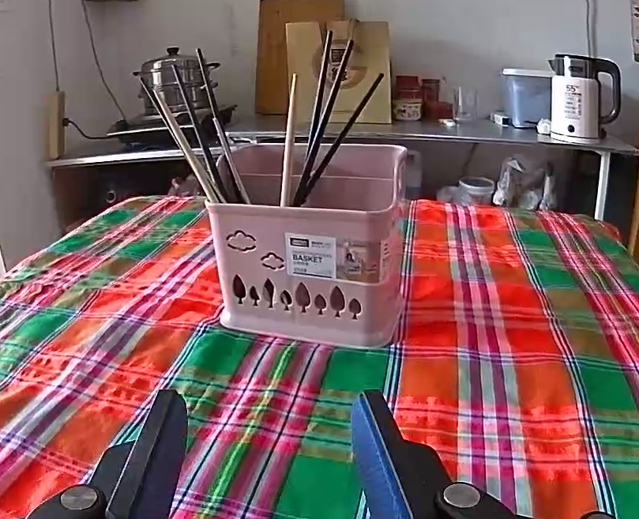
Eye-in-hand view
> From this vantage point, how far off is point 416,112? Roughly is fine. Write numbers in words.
five feet
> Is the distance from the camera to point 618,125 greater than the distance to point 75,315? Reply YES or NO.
YES
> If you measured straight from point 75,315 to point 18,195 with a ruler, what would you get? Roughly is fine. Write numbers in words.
four feet
